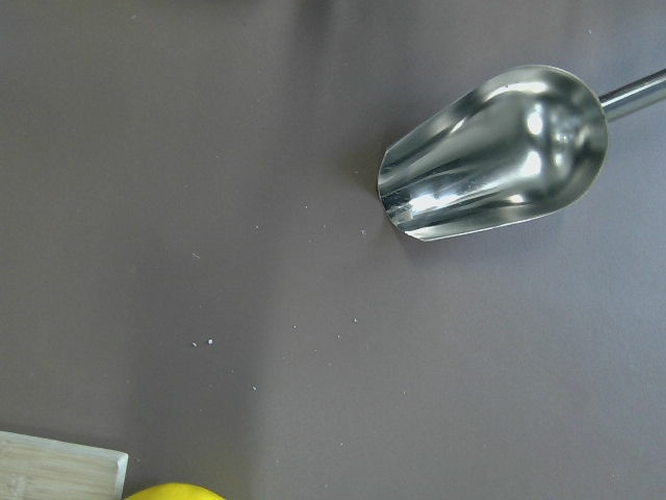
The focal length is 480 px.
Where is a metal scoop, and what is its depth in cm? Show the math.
Location: (514, 151)
Edges: (496, 77), (557, 209)
Apparent size = √((557 - 496)² + (209 - 77)²) = 145 px
True size ≈ 9.5 cm
Depth = focal length · true size / apparent size = 480 · 9.5 / 145 = 31.4 cm
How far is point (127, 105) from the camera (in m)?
0.338
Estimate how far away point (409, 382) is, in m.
0.343
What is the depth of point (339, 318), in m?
0.342
